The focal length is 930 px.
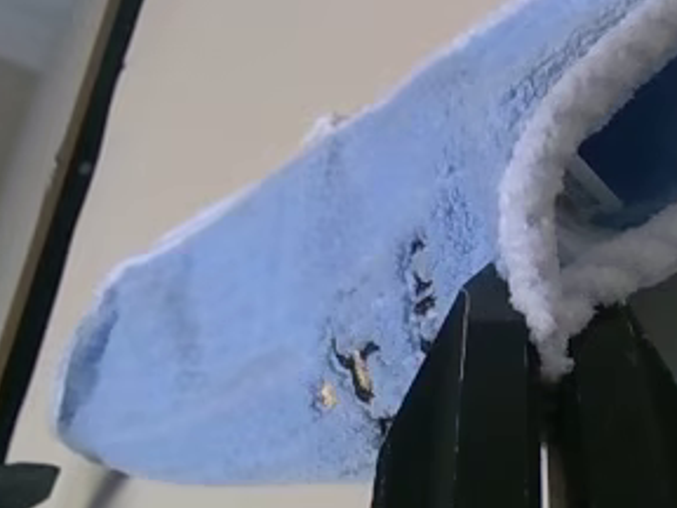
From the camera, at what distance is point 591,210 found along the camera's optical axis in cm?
12.7

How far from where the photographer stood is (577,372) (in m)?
0.097

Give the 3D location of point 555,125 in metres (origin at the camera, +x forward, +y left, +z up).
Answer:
(0.121, -0.029, 0.017)

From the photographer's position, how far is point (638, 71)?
0.413 ft

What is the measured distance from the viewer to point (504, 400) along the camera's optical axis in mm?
93

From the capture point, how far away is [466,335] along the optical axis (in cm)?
10.3

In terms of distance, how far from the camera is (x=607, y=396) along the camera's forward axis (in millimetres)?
93

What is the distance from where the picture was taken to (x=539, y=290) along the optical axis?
0.107m

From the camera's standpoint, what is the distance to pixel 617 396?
93 millimetres

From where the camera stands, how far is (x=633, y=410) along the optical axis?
9.0cm
